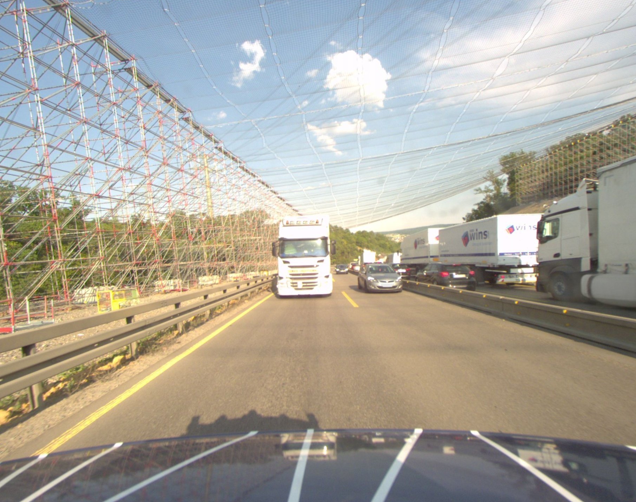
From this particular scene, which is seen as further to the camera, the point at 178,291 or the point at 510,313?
the point at 178,291

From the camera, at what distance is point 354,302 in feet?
43.6

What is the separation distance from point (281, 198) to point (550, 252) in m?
60.5

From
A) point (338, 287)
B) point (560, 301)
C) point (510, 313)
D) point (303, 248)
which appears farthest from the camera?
point (338, 287)

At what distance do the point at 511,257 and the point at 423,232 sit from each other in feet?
34.7

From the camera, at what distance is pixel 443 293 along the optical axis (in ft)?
39.9

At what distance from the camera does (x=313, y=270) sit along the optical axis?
15.0 metres

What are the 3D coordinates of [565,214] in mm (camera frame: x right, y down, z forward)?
(8203, -1194, 10880)

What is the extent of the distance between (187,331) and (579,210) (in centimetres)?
1230

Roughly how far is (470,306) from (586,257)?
12.2ft

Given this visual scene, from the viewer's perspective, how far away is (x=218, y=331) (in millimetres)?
8078

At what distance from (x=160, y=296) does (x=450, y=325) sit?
19.6m

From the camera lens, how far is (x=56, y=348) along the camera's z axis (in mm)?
3799

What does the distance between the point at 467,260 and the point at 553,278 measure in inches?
287

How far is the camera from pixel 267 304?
43.2 feet

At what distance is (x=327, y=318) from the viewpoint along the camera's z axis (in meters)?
9.63

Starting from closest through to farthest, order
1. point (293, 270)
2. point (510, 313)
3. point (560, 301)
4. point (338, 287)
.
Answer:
point (510, 313)
point (560, 301)
point (293, 270)
point (338, 287)

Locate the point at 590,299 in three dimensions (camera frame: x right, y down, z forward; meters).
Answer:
(8.17, 1.47, 9.70)

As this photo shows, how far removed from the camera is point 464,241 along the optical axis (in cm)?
1892

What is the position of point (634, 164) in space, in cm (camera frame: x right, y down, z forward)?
(812, -220, 856)

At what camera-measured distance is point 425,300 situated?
13.2m

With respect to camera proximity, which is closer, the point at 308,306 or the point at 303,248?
the point at 308,306

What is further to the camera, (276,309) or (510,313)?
(276,309)
